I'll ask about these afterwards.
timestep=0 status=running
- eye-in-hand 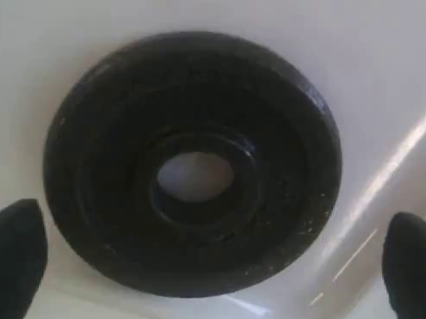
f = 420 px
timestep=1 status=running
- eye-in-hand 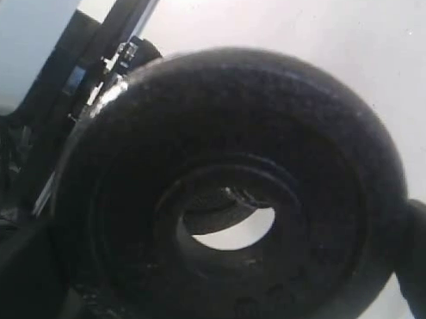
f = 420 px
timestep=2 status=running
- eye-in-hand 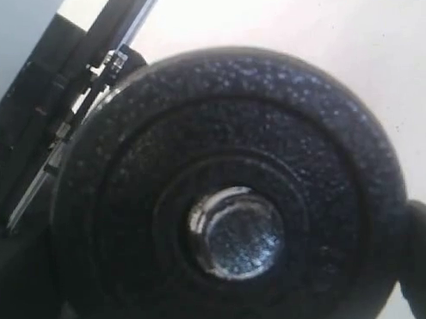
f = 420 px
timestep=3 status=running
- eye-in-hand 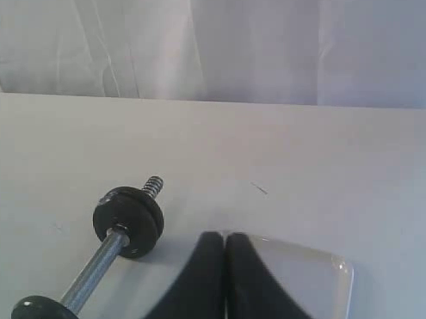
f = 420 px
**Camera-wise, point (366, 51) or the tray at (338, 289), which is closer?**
The tray at (338, 289).

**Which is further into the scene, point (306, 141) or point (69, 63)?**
Point (69, 63).

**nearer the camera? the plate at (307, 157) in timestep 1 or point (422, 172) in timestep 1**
The plate at (307, 157) in timestep 1.

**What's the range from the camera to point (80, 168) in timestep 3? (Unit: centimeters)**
About 77 cm.

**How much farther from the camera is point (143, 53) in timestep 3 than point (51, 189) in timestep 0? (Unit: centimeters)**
80 cm.

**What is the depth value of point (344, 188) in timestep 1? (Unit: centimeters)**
About 10 cm.

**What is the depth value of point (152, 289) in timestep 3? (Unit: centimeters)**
About 54 cm.

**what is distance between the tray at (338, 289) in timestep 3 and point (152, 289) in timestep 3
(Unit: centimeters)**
About 23 cm.

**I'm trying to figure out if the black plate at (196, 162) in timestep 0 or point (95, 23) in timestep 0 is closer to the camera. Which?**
Point (95, 23) in timestep 0.

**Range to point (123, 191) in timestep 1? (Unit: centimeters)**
About 10 cm.

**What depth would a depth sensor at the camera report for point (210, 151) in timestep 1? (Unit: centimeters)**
About 9 cm.

